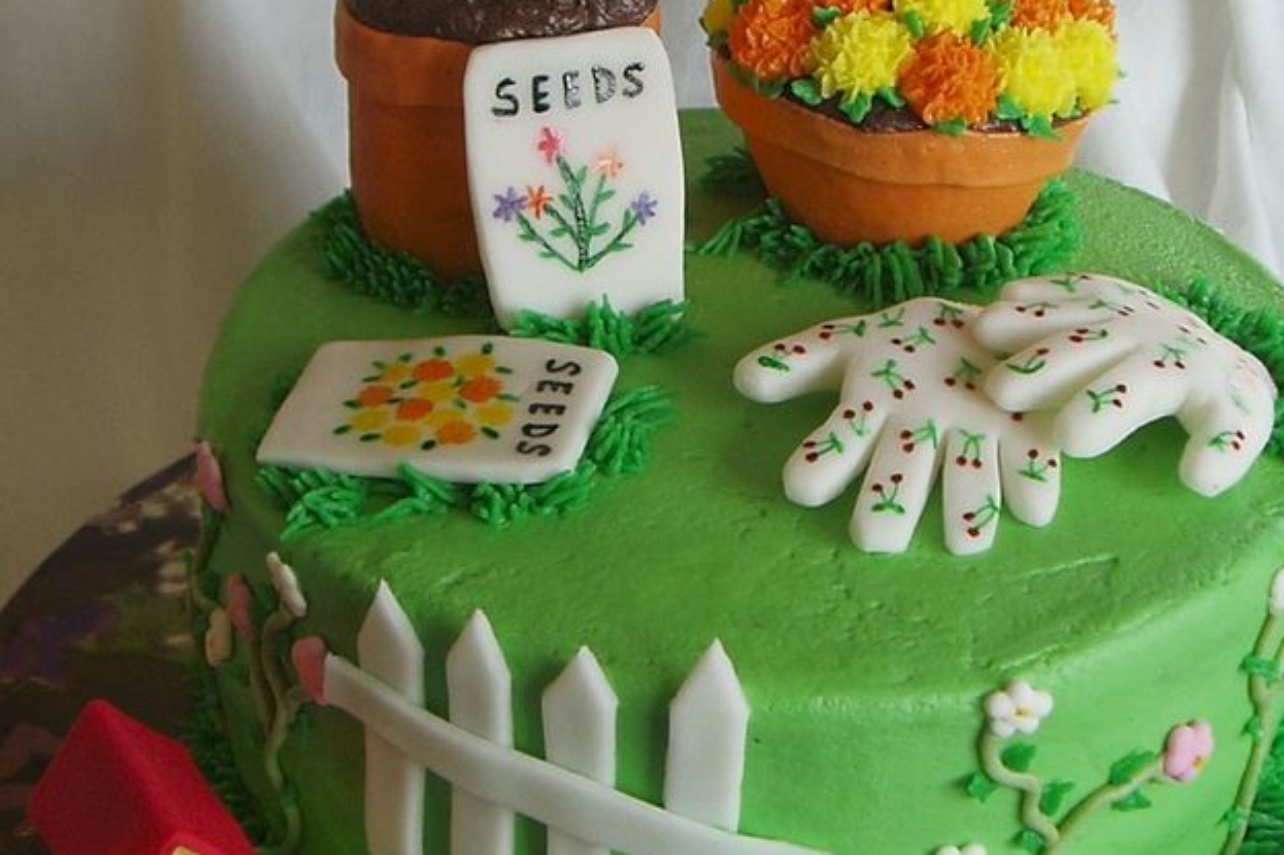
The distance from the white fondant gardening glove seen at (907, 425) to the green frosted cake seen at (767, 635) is seven centimetres.
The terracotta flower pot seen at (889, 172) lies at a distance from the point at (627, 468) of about eleven centimetres.
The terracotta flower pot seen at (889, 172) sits eighty-eight centimetres from the camera.
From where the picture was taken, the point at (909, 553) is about eighty centimetres away.
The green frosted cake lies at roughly seventy-eight centimetres from the camera.
